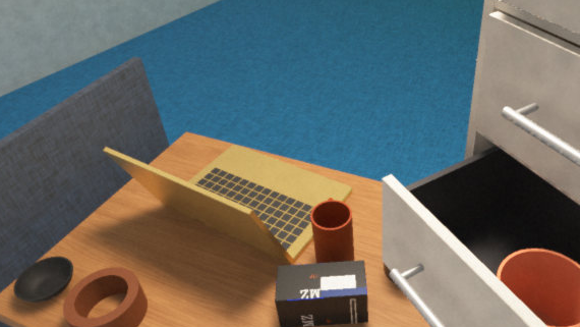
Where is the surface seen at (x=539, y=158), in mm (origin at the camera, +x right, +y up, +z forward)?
(253, 5, 479)

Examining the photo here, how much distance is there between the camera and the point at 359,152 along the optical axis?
7.440ft

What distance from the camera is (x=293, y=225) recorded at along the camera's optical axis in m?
0.910

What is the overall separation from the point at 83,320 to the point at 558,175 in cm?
67.0

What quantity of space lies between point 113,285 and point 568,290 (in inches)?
26.43

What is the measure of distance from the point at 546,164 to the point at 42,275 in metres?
0.814

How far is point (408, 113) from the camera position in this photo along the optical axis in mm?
2461

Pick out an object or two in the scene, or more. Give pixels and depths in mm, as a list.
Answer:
- mug (333, 238): 777 mm
- laptop (248, 186): 1007 mm
- bowl (44, 279): 902 mm
- box (322, 294): 721 mm

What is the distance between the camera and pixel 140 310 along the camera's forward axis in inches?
31.83

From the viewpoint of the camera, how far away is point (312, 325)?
2.498 feet

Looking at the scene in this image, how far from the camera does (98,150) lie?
43.50 inches

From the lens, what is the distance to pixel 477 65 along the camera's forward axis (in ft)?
1.747

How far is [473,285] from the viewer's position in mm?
439

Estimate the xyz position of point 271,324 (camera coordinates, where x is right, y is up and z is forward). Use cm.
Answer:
(-2.5, -24.2, 77.7)
